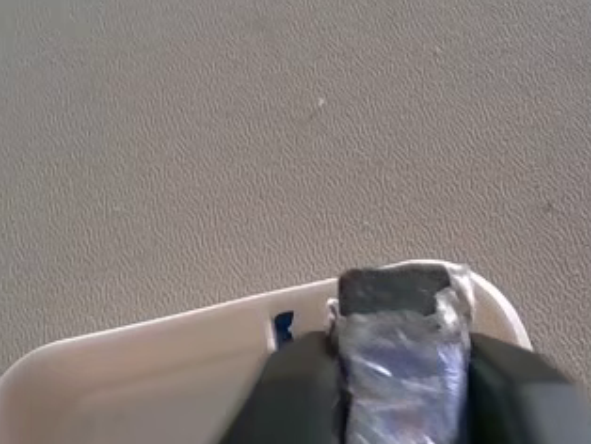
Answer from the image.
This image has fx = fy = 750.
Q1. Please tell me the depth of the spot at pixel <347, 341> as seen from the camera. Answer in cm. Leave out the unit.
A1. 9.1

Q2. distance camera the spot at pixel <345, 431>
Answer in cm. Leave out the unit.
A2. 8.0

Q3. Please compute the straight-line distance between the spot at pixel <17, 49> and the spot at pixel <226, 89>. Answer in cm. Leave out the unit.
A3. 5.4

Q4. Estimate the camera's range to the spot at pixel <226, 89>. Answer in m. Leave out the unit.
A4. 0.158

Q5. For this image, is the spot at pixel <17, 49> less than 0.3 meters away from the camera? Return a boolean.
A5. true

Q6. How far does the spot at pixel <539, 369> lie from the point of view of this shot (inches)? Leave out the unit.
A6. 3.2

